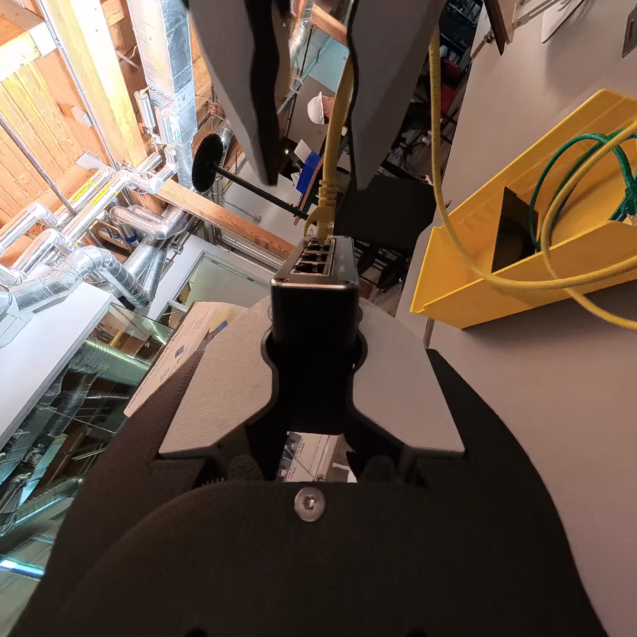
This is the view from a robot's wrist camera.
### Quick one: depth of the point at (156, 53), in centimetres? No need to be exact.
The depth is 211 centimetres.

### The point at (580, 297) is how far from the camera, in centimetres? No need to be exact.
That's 31 centimetres.

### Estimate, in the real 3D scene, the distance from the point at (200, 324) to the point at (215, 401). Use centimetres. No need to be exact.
My estimate is 56 centimetres.

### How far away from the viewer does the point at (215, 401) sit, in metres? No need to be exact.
Roughly 0.07 metres from the viewpoint.

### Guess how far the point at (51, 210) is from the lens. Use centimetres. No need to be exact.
Around 254 centimetres.

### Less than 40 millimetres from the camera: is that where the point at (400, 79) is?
no

